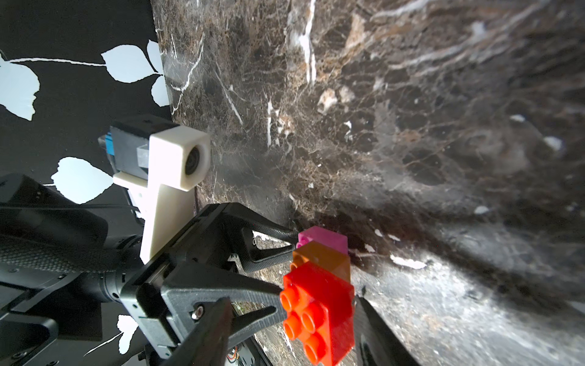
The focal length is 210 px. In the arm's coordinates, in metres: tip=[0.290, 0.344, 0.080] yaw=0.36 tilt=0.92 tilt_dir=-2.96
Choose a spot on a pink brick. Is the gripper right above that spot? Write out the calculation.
Pink brick: at (332, 239)
Where the gripper would land: (310, 292)
Gap right in the picture ≈ -0.023 m, ignoring height (the point only appears right of the landing spot because of the viewpoint)
Gap up in the picture ≈ 0.002 m
Picture right, in the arm's axes = (cos(yaw), sin(yaw)) = (cos(0.36), sin(0.36)) = (0.936, 0.352)
Picture up, in the arm's axes = (-sin(yaw), cos(yaw)) = (-0.352, 0.936)
Move = gap right × picture right + gap up × picture up = -0.023 × (0.936, 0.352) + 0.002 × (-0.352, 0.936) = (-0.022, -0.006) m
Goal = tip + move = (0.290, 0.344) + (-0.022, -0.006) = (0.268, 0.338) m
Length of the move = √((-0.022)² + (-0.006)²) = 0.023 m
Lined up (within 0.02 m)? 0.023 ≥ 0.02, so no
